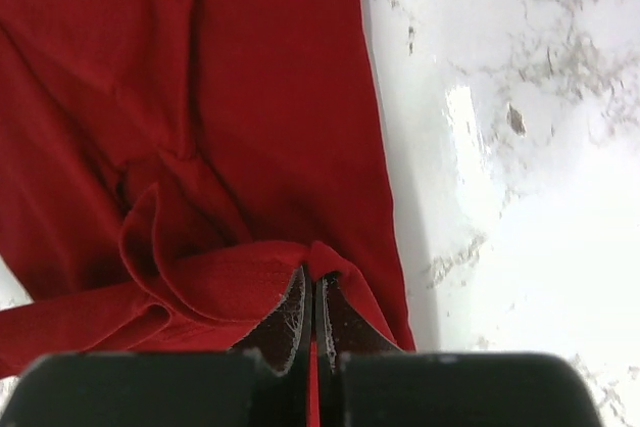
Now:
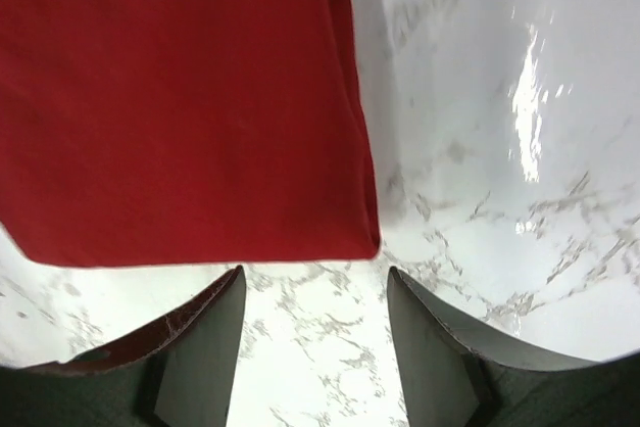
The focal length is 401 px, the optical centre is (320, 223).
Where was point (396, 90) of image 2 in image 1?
[435, 306]
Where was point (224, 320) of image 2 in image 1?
on the gripper
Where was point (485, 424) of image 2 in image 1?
on the gripper
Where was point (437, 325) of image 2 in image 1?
on the gripper
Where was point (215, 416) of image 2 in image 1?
on the gripper
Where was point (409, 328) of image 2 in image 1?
on the gripper
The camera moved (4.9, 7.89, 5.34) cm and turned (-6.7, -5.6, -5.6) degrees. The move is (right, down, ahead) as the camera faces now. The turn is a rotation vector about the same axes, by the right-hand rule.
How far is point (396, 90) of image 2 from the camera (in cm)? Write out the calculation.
Match in image 1: (435, 306)
Lens distortion: small
Without the rotation = (435, 306) rotated by (6.7, 5.6, 5.6) degrees = (469, 273)
Parallax in y = 273 - 90 = 183 px
Pixels from centre = 273 - 223 = 50 px
Depth = (focal length * move down - pixels from centre * move ahead) / parallax = (401 * 7.89 - 50 * 5.34) / 183 = (3163.89 - 267) / 183 = 2896.89 / 183 = 15.8 cm
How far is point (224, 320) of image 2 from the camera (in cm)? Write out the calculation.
Match in image 1: it moves with the camera, so can't triangulate
Depth: about 11.6 cm
